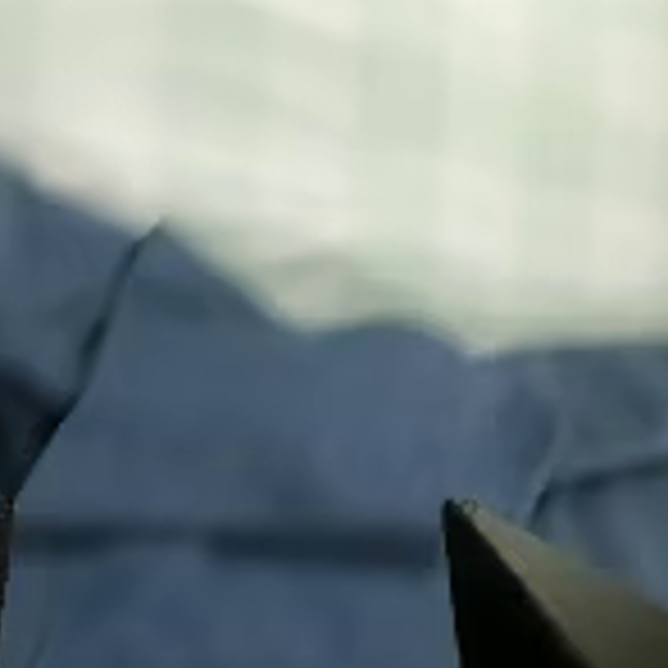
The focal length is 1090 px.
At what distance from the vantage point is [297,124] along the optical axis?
0.38 m

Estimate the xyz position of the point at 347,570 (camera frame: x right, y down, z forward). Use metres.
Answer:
(0.005, 0.084, 0.387)

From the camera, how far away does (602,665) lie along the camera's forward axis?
82mm

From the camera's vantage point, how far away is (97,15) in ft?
1.13

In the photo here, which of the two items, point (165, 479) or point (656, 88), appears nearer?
point (165, 479)

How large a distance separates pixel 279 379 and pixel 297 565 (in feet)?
0.21

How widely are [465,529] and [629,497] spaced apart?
1.214 ft

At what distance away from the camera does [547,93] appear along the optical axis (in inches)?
17.76

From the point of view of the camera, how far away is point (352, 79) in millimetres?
398

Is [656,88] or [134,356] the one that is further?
[656,88]

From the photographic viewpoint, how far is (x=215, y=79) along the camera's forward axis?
14.46 inches

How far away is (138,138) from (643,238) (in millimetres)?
233

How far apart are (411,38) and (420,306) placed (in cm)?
10.0

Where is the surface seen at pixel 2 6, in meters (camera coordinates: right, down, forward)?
(-0.101, -0.100, 0.328)

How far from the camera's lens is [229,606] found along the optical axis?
36.1 cm

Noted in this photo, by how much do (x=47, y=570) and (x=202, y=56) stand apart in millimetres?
175

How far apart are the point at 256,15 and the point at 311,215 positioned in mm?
71

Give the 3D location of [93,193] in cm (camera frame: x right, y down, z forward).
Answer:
(-7.6, -4.5, 34.1)

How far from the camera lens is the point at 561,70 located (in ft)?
1.50

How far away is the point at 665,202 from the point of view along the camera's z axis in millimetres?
487
